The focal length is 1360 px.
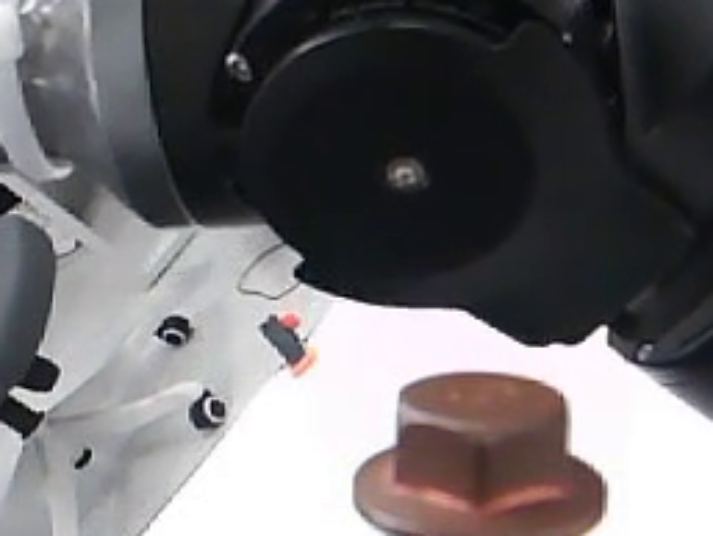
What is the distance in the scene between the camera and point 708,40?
17.8cm

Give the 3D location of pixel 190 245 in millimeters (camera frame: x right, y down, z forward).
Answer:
(-332, -44, 2765)

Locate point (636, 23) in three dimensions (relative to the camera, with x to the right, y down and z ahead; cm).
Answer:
(4.1, -3.5, 19.5)

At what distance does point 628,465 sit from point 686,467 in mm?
27

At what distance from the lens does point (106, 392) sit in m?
2.617

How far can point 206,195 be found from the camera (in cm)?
21.3

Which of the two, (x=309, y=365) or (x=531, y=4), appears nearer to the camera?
(x=531, y=4)

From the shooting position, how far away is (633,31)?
7.65 inches

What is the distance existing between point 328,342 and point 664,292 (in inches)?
19.66

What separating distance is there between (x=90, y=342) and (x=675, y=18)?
2706 millimetres

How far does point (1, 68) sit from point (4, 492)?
8.196 ft

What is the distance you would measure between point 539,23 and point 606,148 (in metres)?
0.020

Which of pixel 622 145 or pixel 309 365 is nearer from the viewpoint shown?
pixel 622 145

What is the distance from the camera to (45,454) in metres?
2.392

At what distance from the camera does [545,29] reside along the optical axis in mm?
181

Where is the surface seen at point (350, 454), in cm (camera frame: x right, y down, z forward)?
(-0.2, 8.5, 62.1)

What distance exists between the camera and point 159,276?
9.134 feet

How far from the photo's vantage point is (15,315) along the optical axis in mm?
2116

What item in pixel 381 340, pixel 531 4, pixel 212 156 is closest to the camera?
pixel 531 4

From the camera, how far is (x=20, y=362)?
6.877 feet

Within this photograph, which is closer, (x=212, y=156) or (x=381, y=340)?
(x=212, y=156)

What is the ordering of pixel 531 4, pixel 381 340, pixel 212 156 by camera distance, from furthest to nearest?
pixel 381 340 > pixel 212 156 > pixel 531 4

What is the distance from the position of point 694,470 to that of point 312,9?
31.3 centimetres
